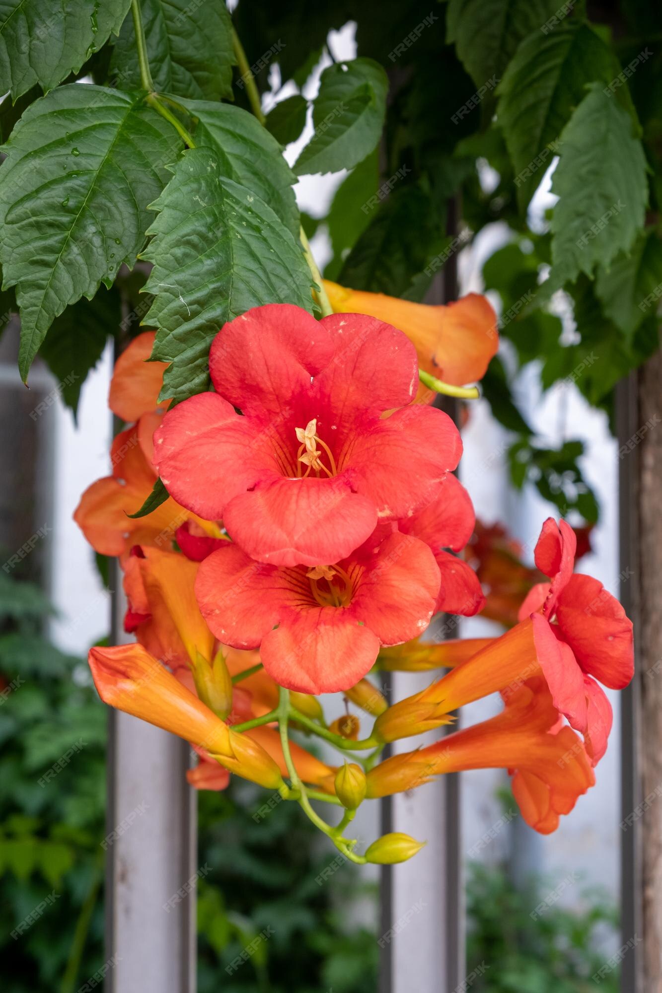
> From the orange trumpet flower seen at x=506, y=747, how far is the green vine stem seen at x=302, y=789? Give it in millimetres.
61 millimetres
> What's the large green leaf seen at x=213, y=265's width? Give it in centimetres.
3.8 centimetres
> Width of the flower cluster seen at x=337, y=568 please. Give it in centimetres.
15.1 centimetres
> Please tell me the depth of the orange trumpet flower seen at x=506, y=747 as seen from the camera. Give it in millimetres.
326 millimetres
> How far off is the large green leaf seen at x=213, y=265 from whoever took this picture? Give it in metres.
0.271 metres
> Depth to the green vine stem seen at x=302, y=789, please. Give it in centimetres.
29.9 centimetres
